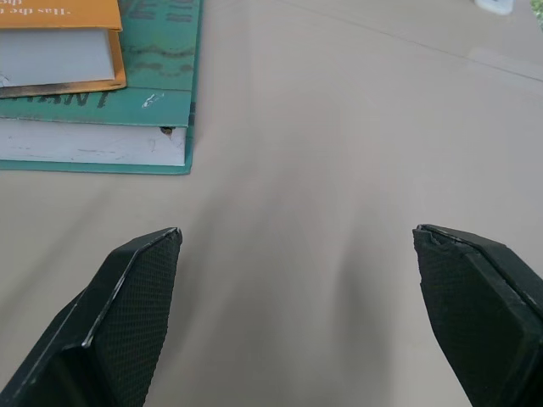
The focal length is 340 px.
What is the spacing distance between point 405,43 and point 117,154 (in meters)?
0.262

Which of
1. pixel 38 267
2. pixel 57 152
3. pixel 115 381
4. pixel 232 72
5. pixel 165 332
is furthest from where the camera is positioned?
pixel 232 72

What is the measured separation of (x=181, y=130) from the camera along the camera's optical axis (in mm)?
150

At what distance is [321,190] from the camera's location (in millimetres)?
168

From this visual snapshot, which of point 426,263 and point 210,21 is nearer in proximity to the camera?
point 426,263

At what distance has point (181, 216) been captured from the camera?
0.145 m

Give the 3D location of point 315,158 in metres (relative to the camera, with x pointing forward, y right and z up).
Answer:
(0.181, 0.026, 0.024)

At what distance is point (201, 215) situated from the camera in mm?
147

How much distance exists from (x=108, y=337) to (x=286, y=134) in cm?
14.9

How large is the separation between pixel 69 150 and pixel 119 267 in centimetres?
10.9

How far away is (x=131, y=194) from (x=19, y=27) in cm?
7.4

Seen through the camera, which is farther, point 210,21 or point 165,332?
point 210,21

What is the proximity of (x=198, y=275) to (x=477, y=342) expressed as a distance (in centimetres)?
9.4

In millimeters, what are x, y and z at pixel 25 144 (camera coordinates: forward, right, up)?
(147, -110, 26)

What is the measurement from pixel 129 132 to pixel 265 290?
0.302 feet

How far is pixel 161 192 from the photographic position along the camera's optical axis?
15.1cm

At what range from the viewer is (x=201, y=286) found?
127 mm

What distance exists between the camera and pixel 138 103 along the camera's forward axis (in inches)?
5.95

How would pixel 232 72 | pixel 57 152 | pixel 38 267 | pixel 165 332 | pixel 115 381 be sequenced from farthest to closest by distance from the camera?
pixel 232 72
pixel 57 152
pixel 38 267
pixel 165 332
pixel 115 381

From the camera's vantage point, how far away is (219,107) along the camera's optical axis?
193 mm

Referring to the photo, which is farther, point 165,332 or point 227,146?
point 227,146

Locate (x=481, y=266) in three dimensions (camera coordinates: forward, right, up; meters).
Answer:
(0.068, 0.045, -0.013)

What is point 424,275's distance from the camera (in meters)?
0.091
